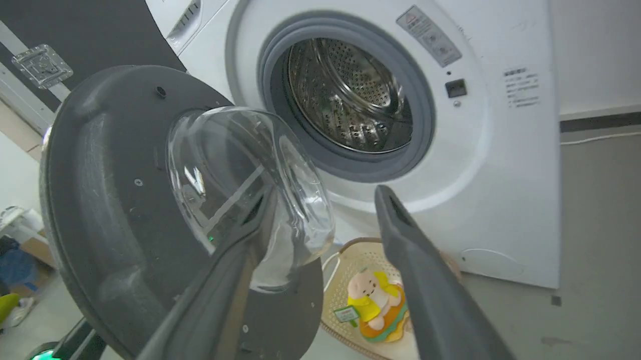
- perforated steel drum position in the image: [350, 94]
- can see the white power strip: no
- Distance (the soft toy at [370, 305], the spot at pixel [159, 103]) (m): 0.533
